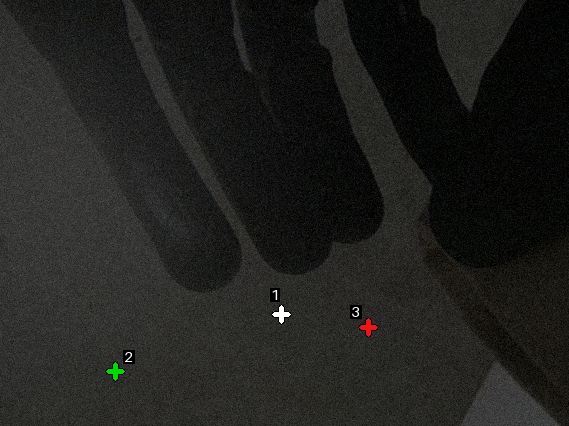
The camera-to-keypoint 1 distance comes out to fifty-one centimetres.
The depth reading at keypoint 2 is forty-nine centimetres.
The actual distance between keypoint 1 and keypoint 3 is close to eight centimetres.
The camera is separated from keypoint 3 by fifty-two centimetres.
